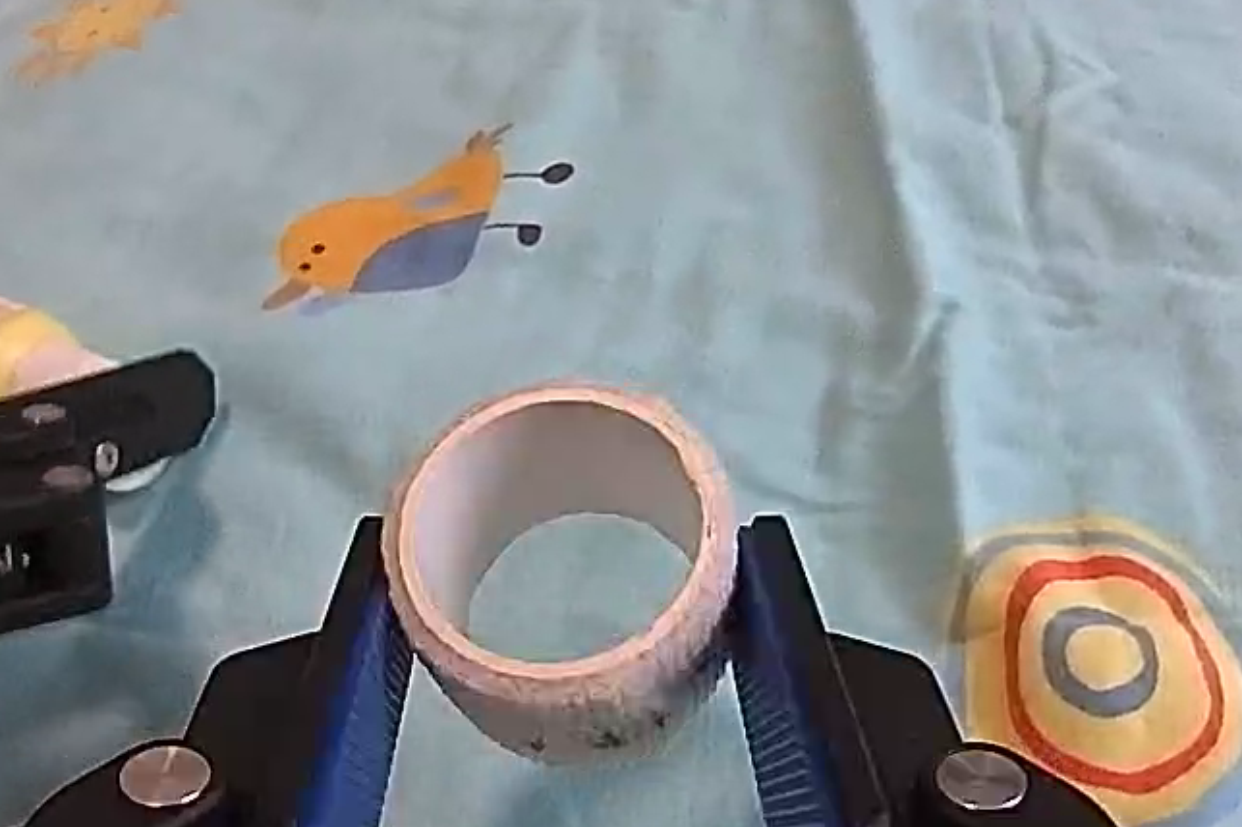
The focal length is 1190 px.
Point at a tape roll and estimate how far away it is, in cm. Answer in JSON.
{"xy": [514, 464], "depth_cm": 12.8}
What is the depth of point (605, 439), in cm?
12.6
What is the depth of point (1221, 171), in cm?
19.9
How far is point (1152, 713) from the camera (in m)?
0.129
